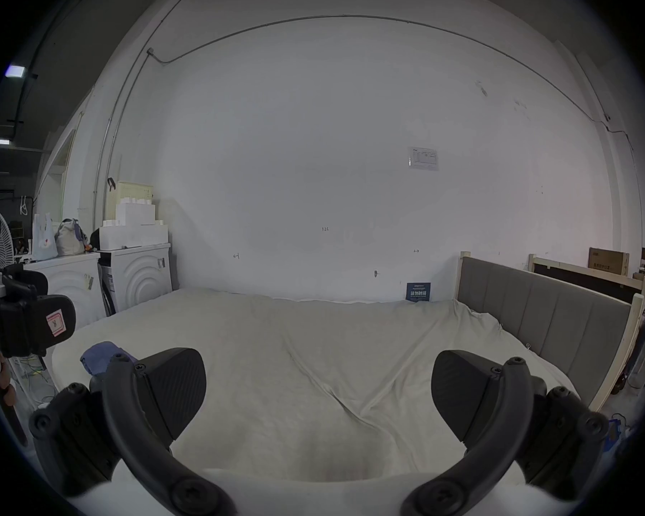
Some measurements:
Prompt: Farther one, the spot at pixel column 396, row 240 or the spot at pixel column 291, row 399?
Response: spot at pixel column 396, row 240

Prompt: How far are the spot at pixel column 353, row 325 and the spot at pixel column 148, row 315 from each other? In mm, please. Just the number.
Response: 1079

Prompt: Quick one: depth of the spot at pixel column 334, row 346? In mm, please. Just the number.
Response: 738

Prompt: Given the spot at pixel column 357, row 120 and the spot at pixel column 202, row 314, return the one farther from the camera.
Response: spot at pixel column 357, row 120

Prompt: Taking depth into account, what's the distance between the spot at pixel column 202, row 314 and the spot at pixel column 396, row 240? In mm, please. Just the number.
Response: 1241

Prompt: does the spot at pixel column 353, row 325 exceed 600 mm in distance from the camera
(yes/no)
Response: yes

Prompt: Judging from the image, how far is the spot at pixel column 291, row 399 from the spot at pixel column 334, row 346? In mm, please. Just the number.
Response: 307

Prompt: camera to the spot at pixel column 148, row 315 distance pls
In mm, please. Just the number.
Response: 799

